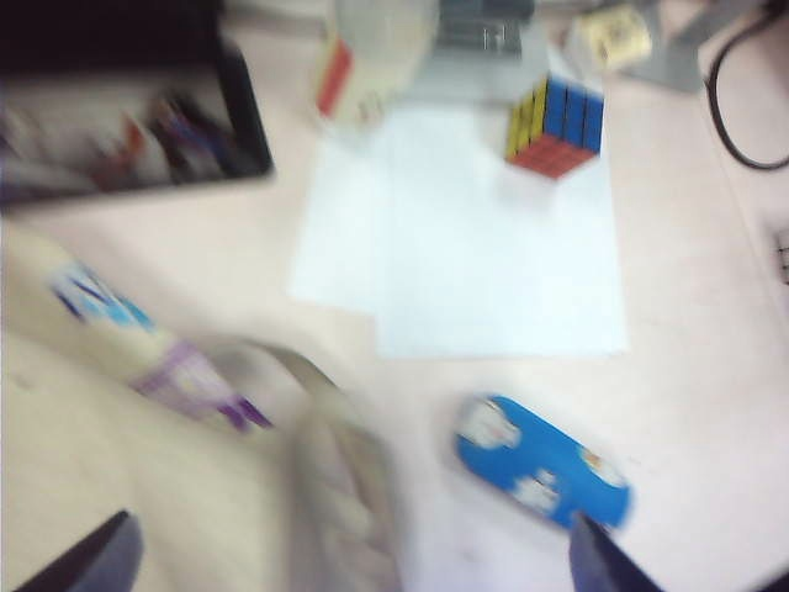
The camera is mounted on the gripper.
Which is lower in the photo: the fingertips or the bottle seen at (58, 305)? The fingertips are lower in the photo.
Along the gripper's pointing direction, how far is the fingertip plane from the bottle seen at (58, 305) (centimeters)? Roughly 20.5 cm.
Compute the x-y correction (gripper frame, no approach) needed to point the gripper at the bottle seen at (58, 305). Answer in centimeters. You'd move 18.5 cm to the left and 7.6 cm down.
